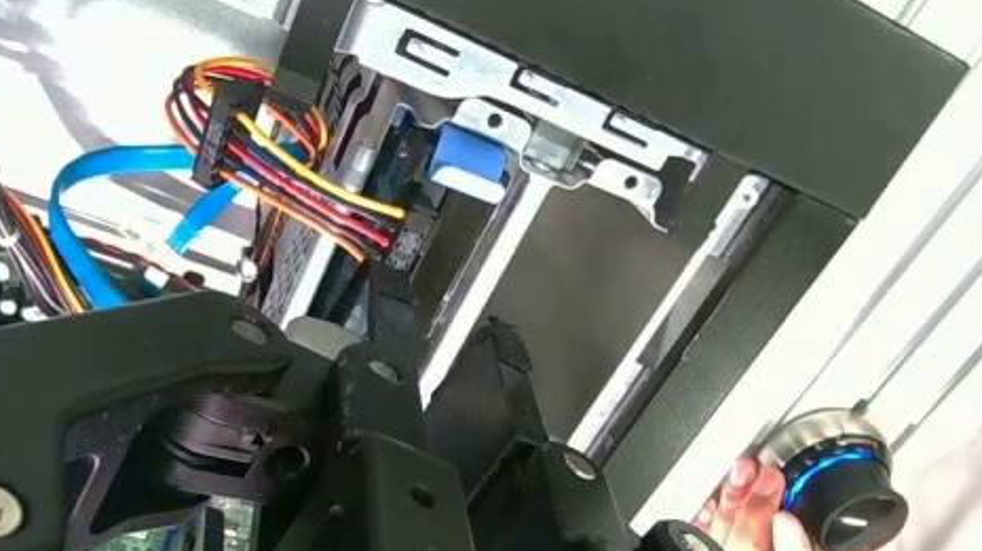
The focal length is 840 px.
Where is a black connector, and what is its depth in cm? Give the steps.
Position in the image: (237, 96)
Endpoints: (210, 189), (243, 80)
Size in the image = √((243 − 210)² + (189 − 80)²) = 114 px
Physical size ≈ 2.6 cm
Distance from the camera = focal length × physical size ÷ size in the image = 840 × 2.6 ÷ 114 = 19.2 cm
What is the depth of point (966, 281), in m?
0.41
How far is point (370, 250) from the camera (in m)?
0.19
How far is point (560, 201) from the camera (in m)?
0.32
